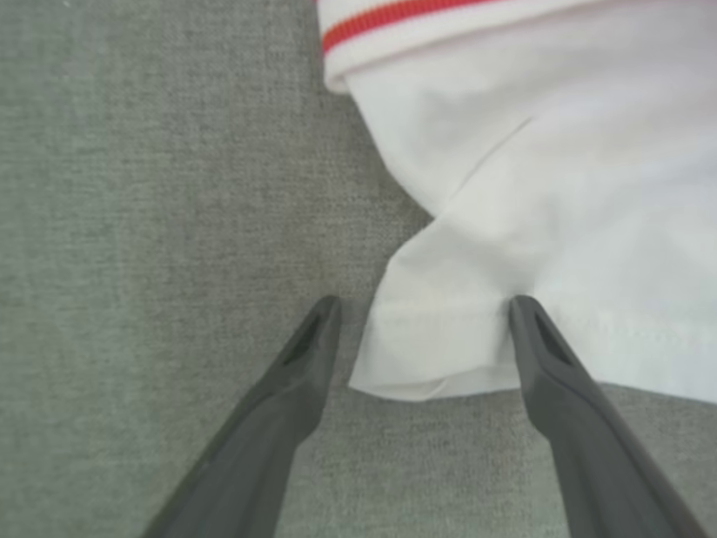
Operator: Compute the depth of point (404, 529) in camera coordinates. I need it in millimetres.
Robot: 99 millimetres
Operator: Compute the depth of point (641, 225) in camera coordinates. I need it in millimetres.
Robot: 90 millimetres
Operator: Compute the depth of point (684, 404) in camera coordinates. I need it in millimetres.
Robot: 96 millimetres
